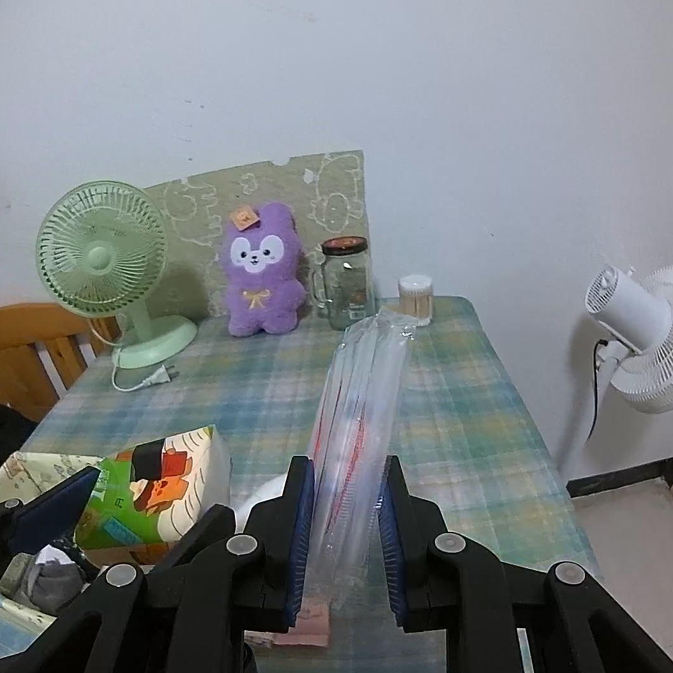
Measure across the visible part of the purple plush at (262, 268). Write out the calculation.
Physical span ≈ 12.2 cm
Edges: (225, 272), (298, 266)
Span in the image = sqrt((298 - 225)^2 + (272 - 266)^2) = 73 px
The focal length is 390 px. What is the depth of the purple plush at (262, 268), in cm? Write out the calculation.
Depth = focal length * physical span / span in the image = 390 * 12.2 / 73 = 65.2 cm
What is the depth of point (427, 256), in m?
0.680
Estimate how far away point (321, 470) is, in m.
0.119
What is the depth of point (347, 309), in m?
0.608
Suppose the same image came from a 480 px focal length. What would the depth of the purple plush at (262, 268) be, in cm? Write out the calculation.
Depth = focal length * physical span / span in the image = 480 * 12.2 / 73 = 80.2 cm
